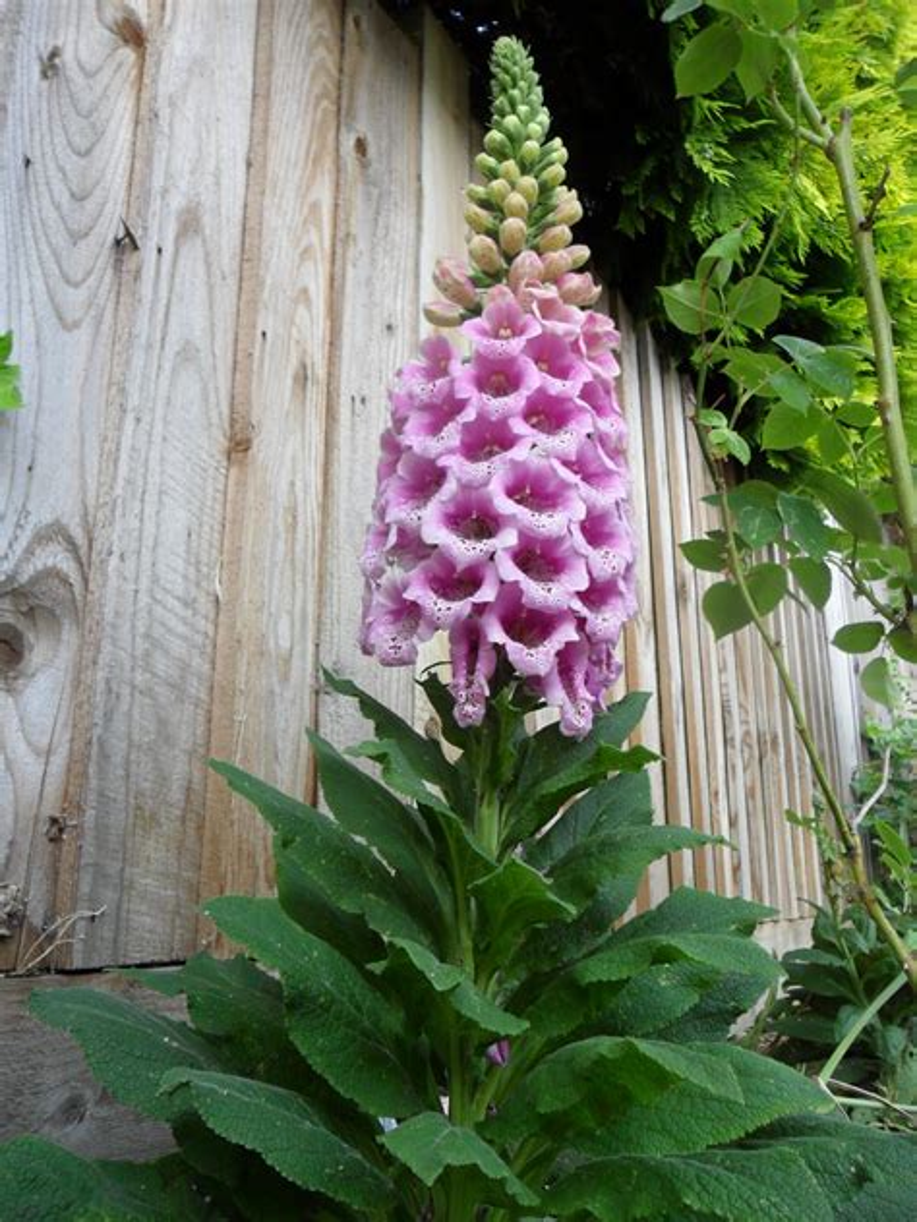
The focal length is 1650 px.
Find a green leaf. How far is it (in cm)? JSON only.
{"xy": [281, 1135], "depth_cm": 82.9}
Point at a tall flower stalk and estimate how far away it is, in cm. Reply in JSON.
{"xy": [507, 445], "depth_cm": 99.5}
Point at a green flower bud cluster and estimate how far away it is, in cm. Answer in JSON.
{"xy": [519, 174], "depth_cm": 110.1}
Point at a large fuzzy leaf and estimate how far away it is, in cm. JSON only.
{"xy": [610, 1087], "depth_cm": 86.4}
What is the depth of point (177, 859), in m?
1.125
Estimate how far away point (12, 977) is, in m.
1.017
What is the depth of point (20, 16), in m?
1.140
